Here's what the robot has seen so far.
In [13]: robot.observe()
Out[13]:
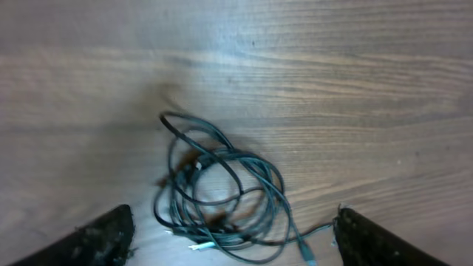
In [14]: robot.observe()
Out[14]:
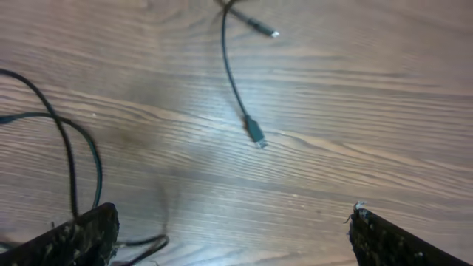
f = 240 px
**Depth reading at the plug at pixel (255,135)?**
31 cm

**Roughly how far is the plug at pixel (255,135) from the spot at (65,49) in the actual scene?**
24 cm

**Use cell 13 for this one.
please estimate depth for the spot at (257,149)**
29 cm

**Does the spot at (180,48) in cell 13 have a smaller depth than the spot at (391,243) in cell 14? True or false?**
false

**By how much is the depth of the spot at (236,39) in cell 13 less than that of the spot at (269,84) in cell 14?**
7 cm

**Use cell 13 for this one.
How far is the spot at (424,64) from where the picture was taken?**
30 cm

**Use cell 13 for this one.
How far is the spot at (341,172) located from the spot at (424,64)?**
17 cm

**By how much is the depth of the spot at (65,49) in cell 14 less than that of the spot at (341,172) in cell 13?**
5 cm

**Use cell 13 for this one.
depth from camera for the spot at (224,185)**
29 cm

